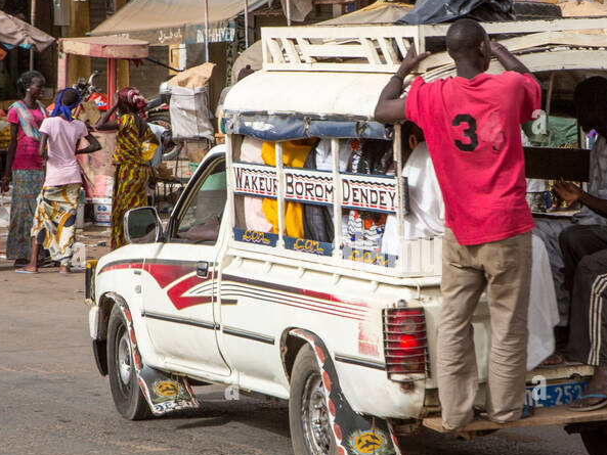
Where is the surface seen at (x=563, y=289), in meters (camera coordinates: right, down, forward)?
(1.28, 0.31, 8.09)

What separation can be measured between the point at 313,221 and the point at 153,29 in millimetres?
16703

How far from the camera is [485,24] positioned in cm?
774

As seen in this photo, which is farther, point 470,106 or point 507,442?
point 507,442

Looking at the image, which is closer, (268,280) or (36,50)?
(268,280)

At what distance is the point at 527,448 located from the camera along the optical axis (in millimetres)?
9213

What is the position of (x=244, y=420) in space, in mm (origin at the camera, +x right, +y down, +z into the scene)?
(-361, 1174, 10034)

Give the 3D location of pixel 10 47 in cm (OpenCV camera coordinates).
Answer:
(-435, -268, 2507)

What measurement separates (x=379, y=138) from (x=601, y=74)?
1.25 meters

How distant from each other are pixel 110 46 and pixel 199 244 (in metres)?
15.4

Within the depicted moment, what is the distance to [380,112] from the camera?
7367 millimetres

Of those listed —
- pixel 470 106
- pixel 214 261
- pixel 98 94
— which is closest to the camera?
pixel 470 106

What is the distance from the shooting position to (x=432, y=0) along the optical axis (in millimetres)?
7967

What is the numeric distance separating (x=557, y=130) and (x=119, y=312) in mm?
8555

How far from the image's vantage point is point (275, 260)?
840 centimetres

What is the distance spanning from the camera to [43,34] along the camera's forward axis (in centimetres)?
2336

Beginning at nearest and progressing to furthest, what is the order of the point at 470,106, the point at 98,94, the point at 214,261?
1. the point at 470,106
2. the point at 214,261
3. the point at 98,94

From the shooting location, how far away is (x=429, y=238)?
295 inches

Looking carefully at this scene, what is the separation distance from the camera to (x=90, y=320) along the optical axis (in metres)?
10.4

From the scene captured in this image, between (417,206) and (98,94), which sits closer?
(417,206)

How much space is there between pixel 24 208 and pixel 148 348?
29.3ft

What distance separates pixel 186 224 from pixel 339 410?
241 cm

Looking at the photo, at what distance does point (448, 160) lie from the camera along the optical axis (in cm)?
725
